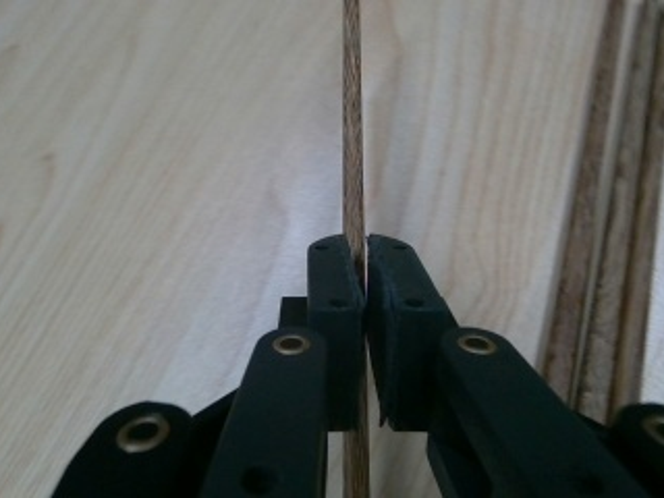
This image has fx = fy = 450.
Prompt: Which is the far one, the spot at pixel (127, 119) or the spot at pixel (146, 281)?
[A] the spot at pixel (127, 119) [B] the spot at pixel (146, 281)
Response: [A] the spot at pixel (127, 119)

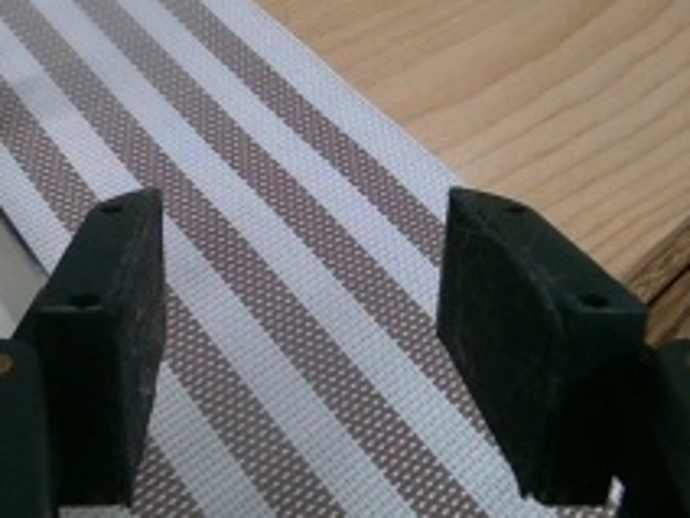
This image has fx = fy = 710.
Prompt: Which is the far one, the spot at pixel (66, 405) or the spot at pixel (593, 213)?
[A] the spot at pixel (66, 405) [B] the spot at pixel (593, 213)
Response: [B] the spot at pixel (593, 213)

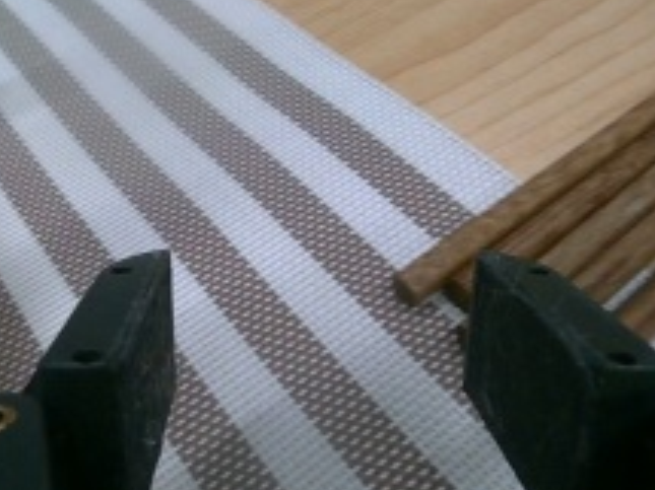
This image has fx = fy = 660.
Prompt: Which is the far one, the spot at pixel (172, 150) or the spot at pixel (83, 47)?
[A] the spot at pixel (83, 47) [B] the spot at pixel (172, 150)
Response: [A] the spot at pixel (83, 47)

